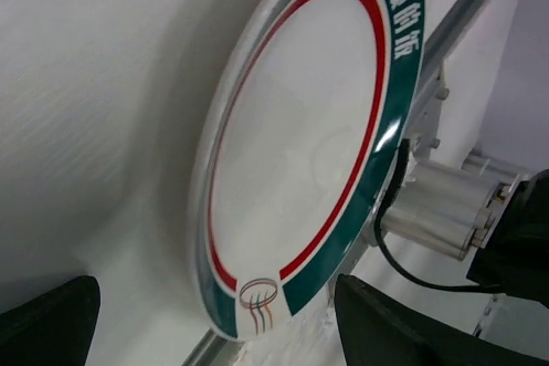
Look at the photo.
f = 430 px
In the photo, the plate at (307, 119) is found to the right of the gripper.
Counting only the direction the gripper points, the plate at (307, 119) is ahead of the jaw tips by 105 millimetres.
